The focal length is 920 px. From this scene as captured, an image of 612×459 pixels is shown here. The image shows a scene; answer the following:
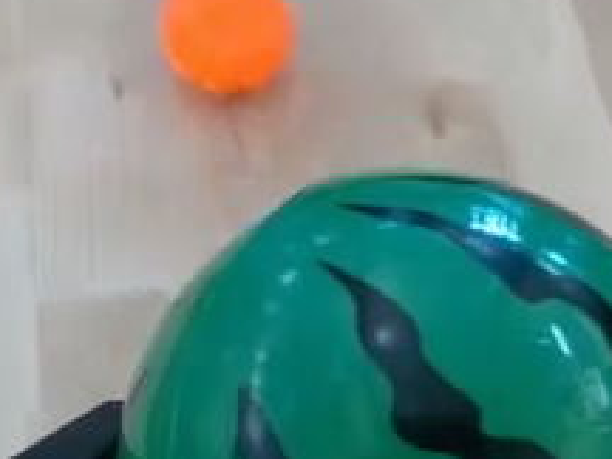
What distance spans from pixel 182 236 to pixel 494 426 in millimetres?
279

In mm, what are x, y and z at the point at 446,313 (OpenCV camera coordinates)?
(12, 7, 77)

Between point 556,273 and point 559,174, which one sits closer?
point 556,273

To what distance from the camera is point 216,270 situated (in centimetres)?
8.8

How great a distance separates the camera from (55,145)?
0.36m

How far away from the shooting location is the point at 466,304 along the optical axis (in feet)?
0.25

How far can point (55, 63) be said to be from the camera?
1.246 ft

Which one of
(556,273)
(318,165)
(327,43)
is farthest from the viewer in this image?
(327,43)

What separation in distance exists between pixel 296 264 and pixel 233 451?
1.7 centimetres

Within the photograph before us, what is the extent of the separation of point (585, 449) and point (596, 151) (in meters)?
0.31

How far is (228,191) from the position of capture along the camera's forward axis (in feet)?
1.17

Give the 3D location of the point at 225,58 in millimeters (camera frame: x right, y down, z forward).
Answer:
(-30, -64, 354)

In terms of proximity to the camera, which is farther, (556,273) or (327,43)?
(327,43)

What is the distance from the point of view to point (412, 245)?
0.267ft

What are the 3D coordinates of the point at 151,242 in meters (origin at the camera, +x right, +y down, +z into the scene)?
(-0.057, 0.005, 0.345)

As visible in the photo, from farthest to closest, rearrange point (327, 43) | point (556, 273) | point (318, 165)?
point (327, 43)
point (318, 165)
point (556, 273)

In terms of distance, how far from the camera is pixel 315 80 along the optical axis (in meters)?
0.38

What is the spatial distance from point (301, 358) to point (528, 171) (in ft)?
0.99

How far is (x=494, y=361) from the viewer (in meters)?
0.07

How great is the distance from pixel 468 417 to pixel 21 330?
27.9 centimetres

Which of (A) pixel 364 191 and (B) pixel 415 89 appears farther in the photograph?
(B) pixel 415 89

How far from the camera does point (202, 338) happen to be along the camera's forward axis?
3.26 inches
